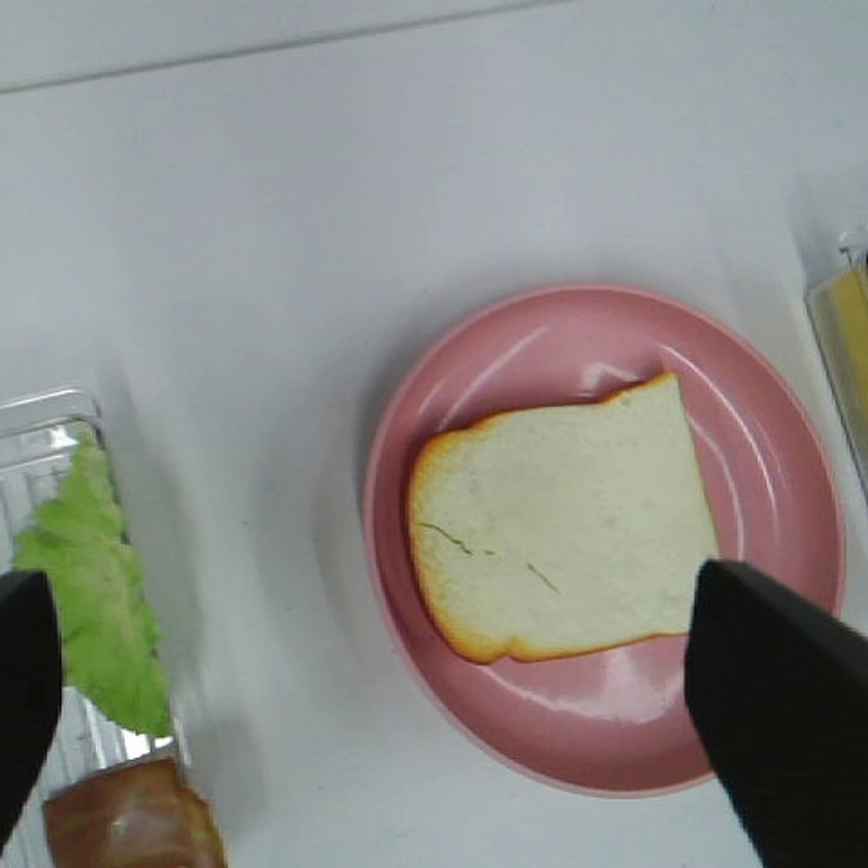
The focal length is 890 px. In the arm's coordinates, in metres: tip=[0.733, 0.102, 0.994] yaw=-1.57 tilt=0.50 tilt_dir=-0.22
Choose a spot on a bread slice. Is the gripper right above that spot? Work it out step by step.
Bread slice: pixel (563, 537)
Where the gripper would land: (282, 544)
Gap right in the picture ≈ 0.116 m
Gap up in the picture ≈ 0.005 m
Picture right, in the arm's axes = (cos(yaw), sin(yaw)) = (cos(-1.57), sin(-1.57)) = (0.001, -1.000)
Picture up, in the arm's axes = (-sin(yaw), cos(yaw)) = (1.000, 0.001)
Move = gap right · picture right + gap up · picture up = 0.116 · (0.001, -1.000) + 0.005 · (1.000, 0.001) = (0.005, -0.116) m
Goal = tip + move = (0.733, 0.102) + (0.005, -0.116) = (0.738, -0.014) m
Distance to move = √(0.005² + (-0.116)²) = 0.116 m
Lined up (within 0.02 m)? 0.116 ≥ 0.02, so no
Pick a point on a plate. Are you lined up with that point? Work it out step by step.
Plate: pixel (599, 724)
Where the gripper would land: (282, 544)
Gap right in the picture ≈ 0.136 m
Gap up in the picture ≈ -0.073 m
Picture right, in the arm's axes = (cos(yaw), sin(yaw)) = (cos(-1.57), sin(-1.57)) = (0.001, -1.000)
Picture up, in the arm's axes = (-sin(yaw), cos(yaw)) = (1.000, 0.001)
Move = gap right · picture right + gap up · picture up = 0.136 · (0.001, -1.000) + (-0.073) · (1.000, 0.001) = (-0.073, -0.136) m
Goal = tip + move = (0.733, 0.102) + (-0.073, -0.136) = (0.660, -0.034) m
Distance to move = √((-0.073)² + (-0.136)²) = 0.154 m
Lined up (within 0.02 m)? 0.154 ≥ 0.02, so no
